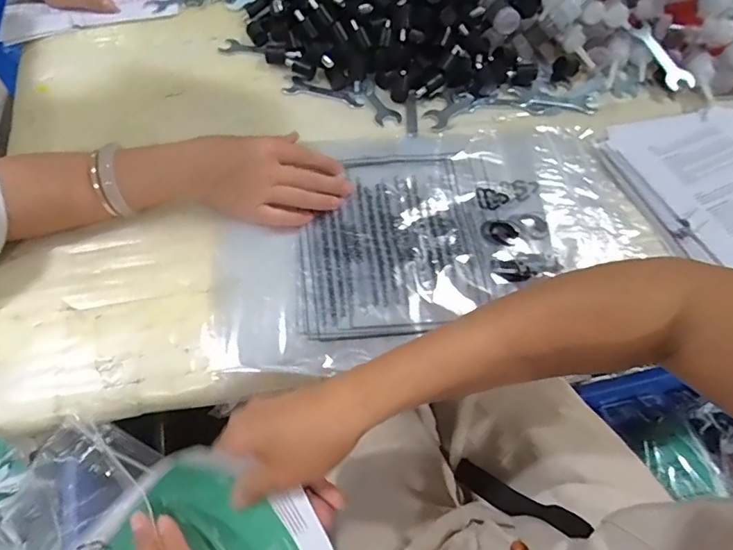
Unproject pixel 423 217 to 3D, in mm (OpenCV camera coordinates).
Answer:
(53, -55, 479)

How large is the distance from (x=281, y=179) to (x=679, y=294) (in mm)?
304

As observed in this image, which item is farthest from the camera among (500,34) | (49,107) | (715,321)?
(500,34)

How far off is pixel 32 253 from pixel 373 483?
0.374 meters

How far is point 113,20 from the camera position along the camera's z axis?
1.911ft

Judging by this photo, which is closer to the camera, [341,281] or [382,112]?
[341,281]

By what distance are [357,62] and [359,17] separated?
5.1cm

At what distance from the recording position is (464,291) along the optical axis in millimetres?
448

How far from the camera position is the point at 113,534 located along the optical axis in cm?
35.0

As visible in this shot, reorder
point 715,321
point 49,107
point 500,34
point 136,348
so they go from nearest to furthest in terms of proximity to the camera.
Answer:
point 715,321, point 136,348, point 49,107, point 500,34

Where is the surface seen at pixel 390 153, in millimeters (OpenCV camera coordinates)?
(23, -123, 512)

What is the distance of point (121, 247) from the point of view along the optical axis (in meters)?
0.432

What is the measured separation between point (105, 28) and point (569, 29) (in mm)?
536

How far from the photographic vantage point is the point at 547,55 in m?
0.601

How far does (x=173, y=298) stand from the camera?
414 mm

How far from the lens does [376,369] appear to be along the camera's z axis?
1.061 ft

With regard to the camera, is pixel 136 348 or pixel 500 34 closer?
pixel 136 348

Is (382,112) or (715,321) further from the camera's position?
(382,112)

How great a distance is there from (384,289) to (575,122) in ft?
0.978

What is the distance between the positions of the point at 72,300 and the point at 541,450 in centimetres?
44.9

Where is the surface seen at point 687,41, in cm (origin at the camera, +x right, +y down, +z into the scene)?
(36.1, -26.5, 60.3)

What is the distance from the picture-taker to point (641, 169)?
1.707 feet

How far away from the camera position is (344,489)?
0.451 meters
